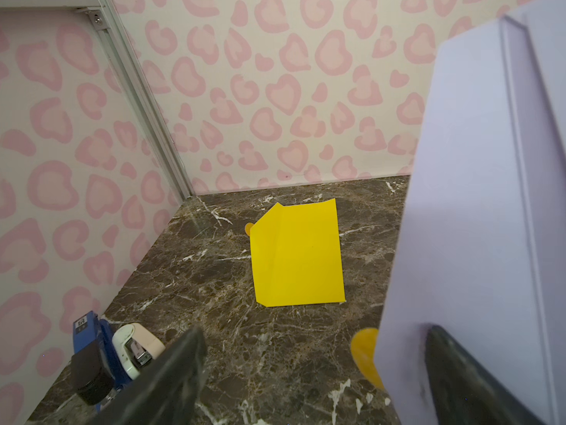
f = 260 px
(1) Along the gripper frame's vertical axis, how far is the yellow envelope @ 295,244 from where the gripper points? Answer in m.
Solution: The gripper should go 0.190 m down.
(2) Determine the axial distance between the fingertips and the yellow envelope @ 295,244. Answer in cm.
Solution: About 30.1 cm along the axis.
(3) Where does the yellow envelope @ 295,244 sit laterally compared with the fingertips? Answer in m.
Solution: Approximately 0.028 m to the left.
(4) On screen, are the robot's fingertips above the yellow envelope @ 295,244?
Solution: No.
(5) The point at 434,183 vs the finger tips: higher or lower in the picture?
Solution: In the picture, the point at 434,183 appears higher than the finger tips.
